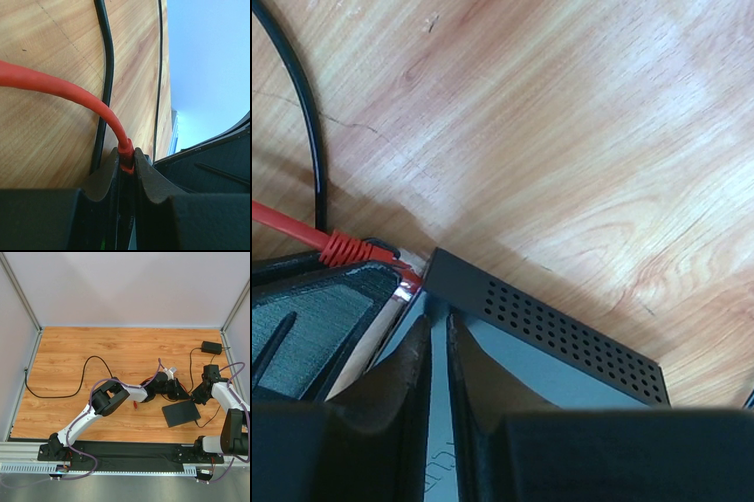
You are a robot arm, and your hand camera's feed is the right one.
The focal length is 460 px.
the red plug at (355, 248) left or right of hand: left
